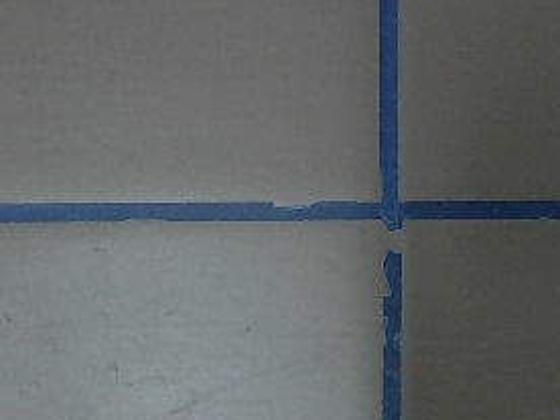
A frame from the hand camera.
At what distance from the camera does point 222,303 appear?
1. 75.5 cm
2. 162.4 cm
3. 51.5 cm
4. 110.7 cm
3
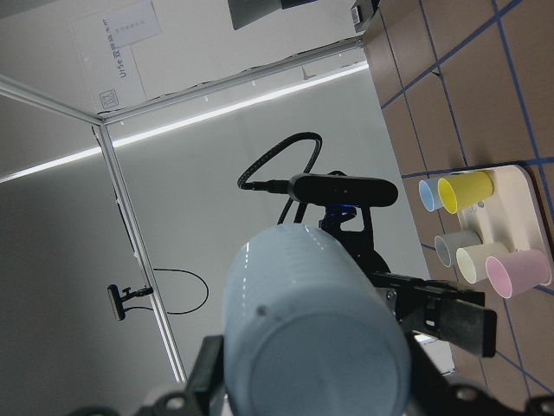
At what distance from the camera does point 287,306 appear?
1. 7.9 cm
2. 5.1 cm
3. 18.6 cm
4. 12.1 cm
4
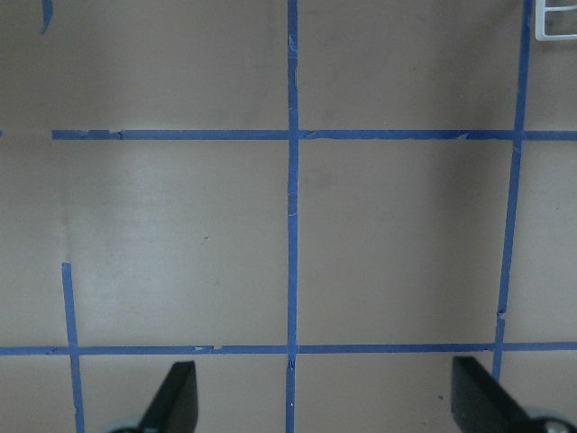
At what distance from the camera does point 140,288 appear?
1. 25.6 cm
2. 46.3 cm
2
